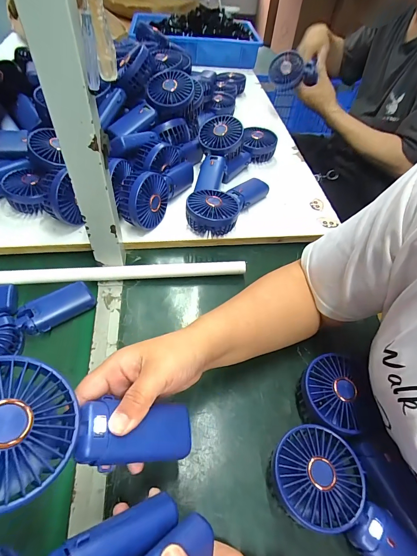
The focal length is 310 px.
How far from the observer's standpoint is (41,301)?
0.415 m

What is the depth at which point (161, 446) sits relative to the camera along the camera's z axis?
0.246m

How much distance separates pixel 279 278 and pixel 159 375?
0.701 feet

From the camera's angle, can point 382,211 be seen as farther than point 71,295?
No

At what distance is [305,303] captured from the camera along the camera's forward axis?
0.355 meters

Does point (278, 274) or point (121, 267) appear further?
point (121, 267)

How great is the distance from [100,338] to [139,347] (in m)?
0.170

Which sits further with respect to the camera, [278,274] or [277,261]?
[277,261]

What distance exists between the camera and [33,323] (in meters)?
0.395

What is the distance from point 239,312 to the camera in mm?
326

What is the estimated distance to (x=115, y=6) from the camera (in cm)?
119.8

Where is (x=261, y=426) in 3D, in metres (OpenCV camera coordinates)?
(0.061, 0.173, 0.357)

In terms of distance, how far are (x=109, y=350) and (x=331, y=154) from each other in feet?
2.799

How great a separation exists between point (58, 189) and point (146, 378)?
33.7 centimetres

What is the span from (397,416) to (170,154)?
48.5 centimetres

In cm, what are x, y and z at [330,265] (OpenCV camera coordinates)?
(13.5, -1.3, 33.8)

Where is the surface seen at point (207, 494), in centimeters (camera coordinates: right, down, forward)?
(-0.1, 22.2, 31.4)

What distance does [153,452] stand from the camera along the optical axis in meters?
0.241

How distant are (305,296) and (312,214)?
0.888ft

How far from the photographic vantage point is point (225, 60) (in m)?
1.018

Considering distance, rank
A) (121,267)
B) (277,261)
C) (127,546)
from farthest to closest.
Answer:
1. (277,261)
2. (121,267)
3. (127,546)

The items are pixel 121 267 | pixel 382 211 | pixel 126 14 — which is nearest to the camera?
pixel 382 211

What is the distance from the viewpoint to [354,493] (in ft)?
0.956
